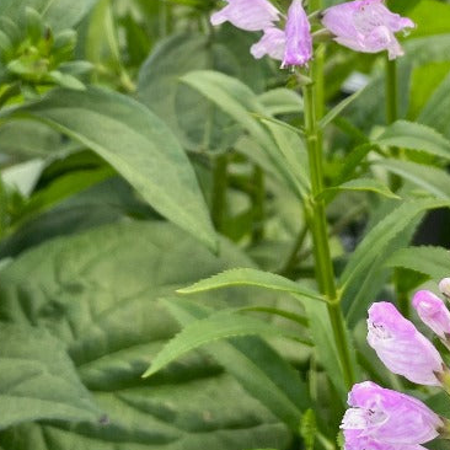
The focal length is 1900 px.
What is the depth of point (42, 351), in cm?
74.1
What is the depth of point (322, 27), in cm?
64.9
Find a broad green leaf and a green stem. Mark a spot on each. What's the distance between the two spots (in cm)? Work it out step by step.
Broad green leaf: pixel (111, 364), depth ≈ 78.4 cm
Green stem: pixel (322, 224), depth ≈ 67.1 cm
Difference in the image plane ≈ 10.5 cm
Depth difference = 78.4 − 67.1 = 11.3 cm
Distance = √(difference in the image plane² + depth difference²) = √(10.5² + 11.3²) = 15.4 cm
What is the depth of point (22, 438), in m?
0.761
